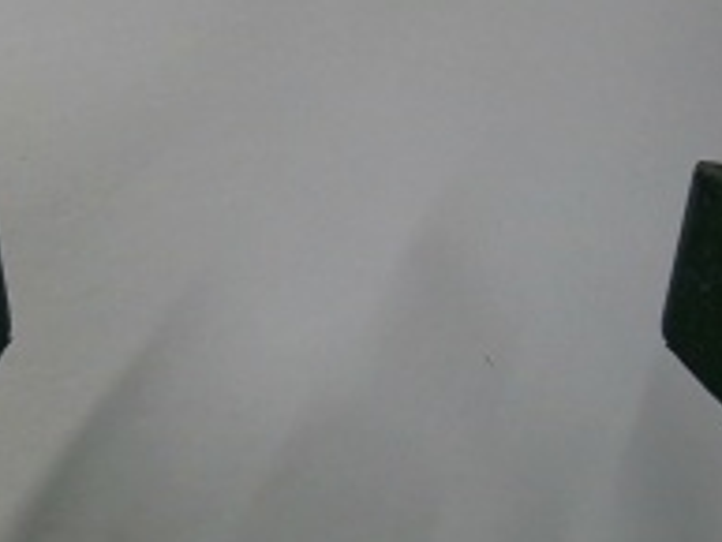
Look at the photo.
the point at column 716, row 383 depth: 100 millimeters.
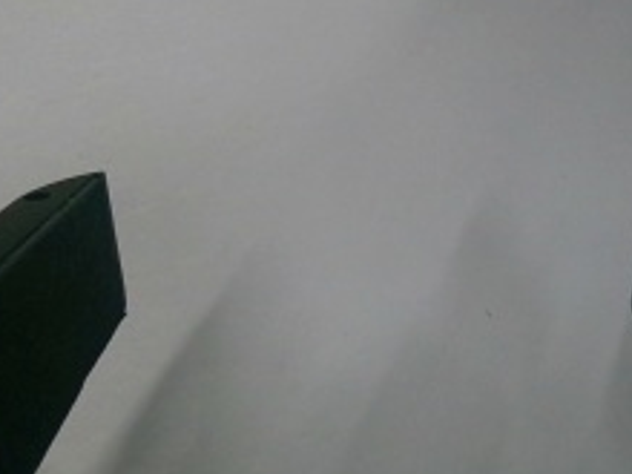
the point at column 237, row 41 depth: 171 millimeters.
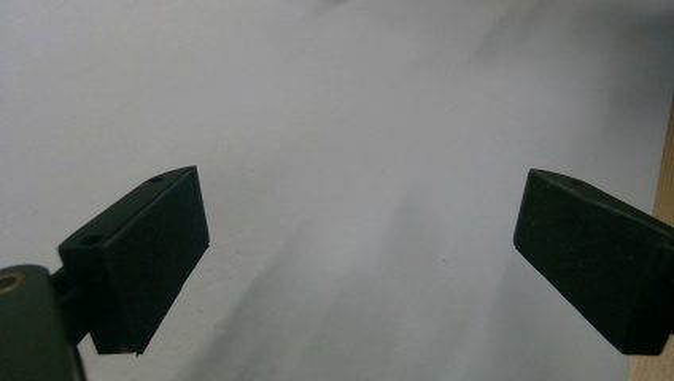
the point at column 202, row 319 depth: 122 millimeters.
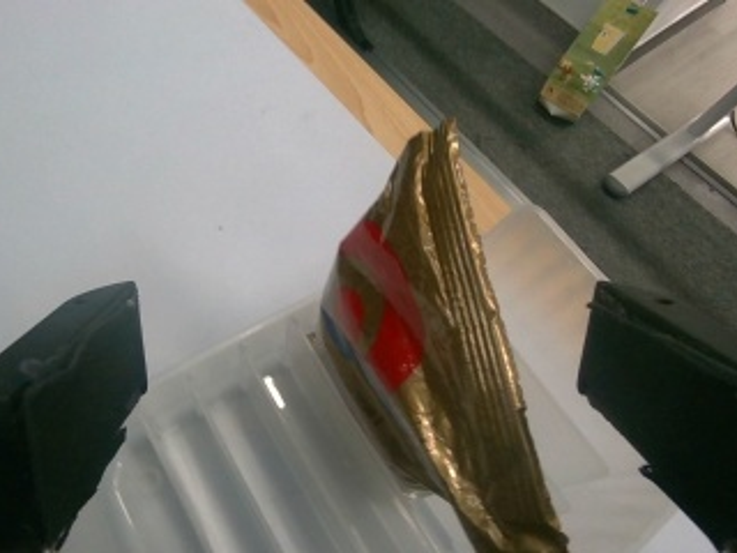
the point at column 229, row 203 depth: 308 millimeters.
